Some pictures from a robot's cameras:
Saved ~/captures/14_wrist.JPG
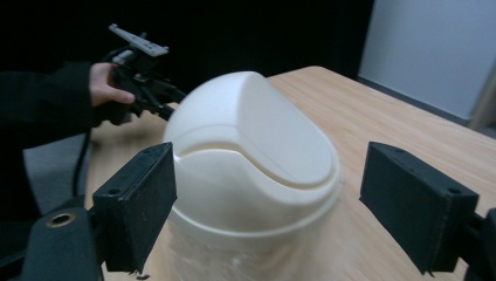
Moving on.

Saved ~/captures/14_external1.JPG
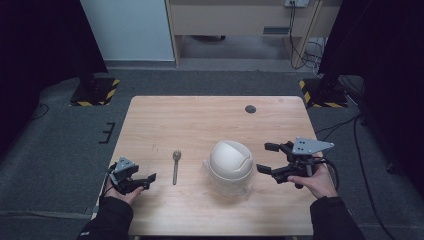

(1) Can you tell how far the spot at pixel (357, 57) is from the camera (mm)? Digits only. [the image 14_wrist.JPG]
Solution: 1452
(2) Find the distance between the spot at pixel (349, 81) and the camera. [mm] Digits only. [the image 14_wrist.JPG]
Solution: 624
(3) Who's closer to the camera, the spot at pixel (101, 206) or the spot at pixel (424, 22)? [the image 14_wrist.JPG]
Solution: spot at pixel (101, 206)
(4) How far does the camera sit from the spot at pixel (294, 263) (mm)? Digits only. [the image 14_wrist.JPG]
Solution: 264
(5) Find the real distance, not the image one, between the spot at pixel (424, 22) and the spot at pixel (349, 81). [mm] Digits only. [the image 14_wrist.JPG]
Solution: 1138
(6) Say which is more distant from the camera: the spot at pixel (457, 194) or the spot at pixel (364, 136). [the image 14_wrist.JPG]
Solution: spot at pixel (364, 136)
